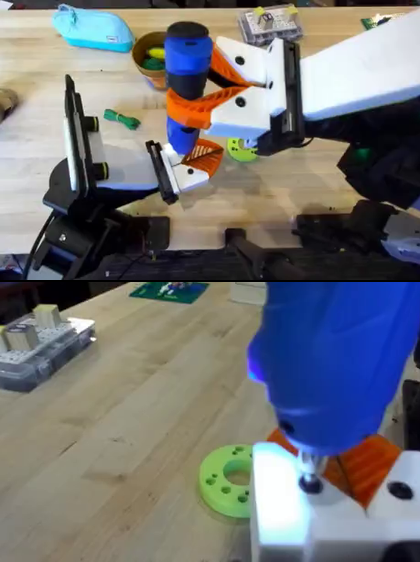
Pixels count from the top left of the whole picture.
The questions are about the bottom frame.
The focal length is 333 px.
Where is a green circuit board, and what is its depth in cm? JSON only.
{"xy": [169, 289], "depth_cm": 83.2}
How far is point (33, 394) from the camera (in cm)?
46.8
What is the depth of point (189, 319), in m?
0.706
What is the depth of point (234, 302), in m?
0.797
